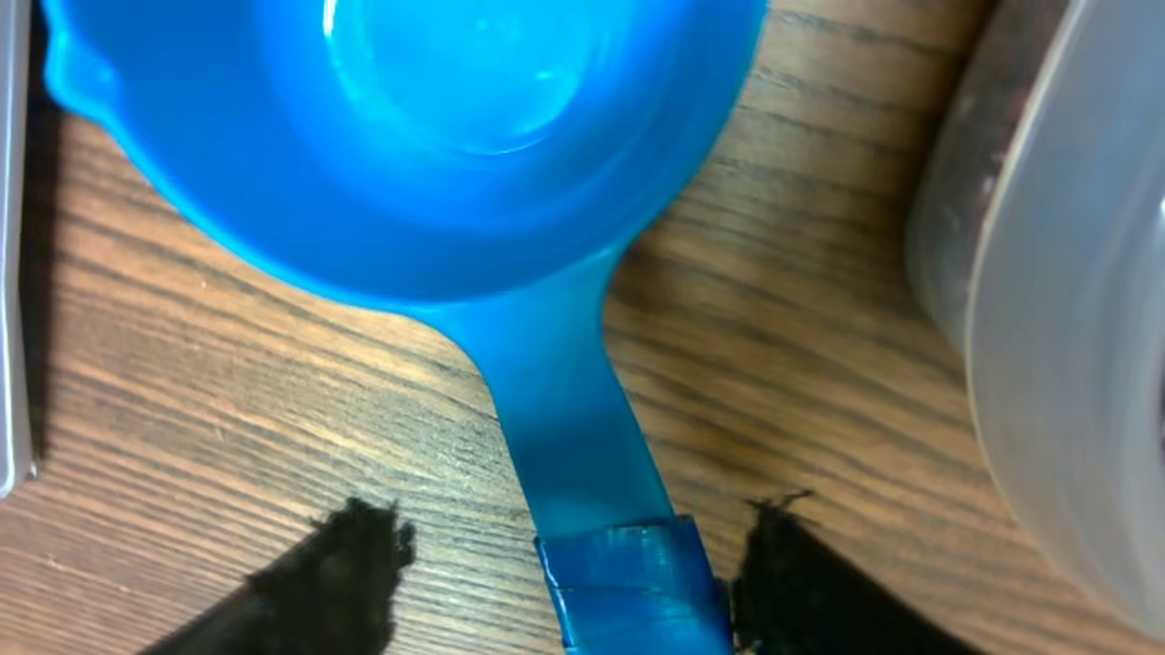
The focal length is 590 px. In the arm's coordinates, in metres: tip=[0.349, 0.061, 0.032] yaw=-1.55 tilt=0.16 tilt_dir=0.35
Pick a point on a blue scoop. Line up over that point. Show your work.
Blue scoop: pixel (430, 151)
Where the gripper would land: (576, 541)
Error right in the image ≈ -0.030 m
Error up in the image ≈ 0.061 m
Image right, in the arm's axes = (cos(yaw), sin(yaw)) = (cos(-1.55), sin(-1.55)) = (0.021, -1.000)
Image up, in the arm's axes = (-sin(yaw), cos(yaw)) = (1.000, 0.021)
Move = error right × image right + error up × image up = -0.030 × (0.021, -1.000) + 0.061 × (1.000, 0.021) = (0.060, 0.031) m
Goal = tip + move = (0.349, 0.061) + (0.060, 0.031) = (0.409, 0.092) m
Length of the move = √(0.060² + 0.031²) = 0.068 m
Lined up before the move (within 0.02 m)? 0.068 ≥ 0.02, so no
